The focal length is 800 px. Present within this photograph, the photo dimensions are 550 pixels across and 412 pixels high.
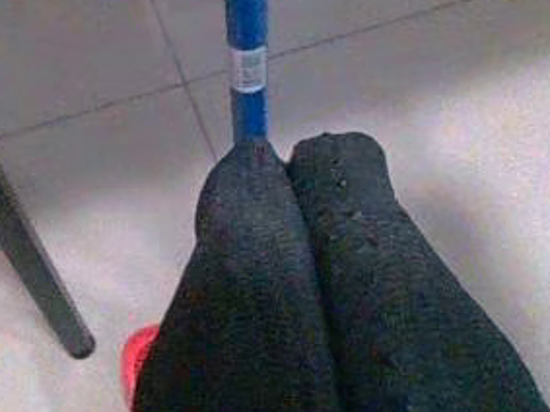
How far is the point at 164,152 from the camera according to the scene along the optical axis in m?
0.832

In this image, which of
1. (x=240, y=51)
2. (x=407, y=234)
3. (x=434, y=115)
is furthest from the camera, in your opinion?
(x=434, y=115)

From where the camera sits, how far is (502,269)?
771 mm

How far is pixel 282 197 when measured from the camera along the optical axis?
0.250ft

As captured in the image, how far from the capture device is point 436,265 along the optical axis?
0.089m

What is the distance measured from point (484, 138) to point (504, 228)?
104 mm

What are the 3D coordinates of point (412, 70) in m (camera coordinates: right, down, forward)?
(0.155, -0.154, 0.881)

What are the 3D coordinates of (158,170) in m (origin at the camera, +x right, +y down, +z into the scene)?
(-0.122, -0.039, 0.820)

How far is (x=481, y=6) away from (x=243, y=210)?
90.8 centimetres

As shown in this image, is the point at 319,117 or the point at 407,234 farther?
the point at 319,117

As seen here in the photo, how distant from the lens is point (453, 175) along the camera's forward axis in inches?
32.28

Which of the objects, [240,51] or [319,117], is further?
[319,117]

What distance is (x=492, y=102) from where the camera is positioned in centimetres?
86.0

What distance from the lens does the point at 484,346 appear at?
6.7cm

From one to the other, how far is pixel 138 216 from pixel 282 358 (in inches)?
29.23

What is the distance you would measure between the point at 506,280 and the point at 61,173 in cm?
45.7

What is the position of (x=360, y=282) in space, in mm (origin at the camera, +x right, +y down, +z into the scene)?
(7, 6, 68)

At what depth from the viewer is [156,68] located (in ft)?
2.897

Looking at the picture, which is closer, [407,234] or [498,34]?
[407,234]

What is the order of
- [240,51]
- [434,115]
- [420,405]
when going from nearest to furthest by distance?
[420,405], [240,51], [434,115]

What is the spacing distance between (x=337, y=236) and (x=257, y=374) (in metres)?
0.016

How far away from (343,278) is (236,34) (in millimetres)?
285

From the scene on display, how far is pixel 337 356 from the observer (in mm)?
63
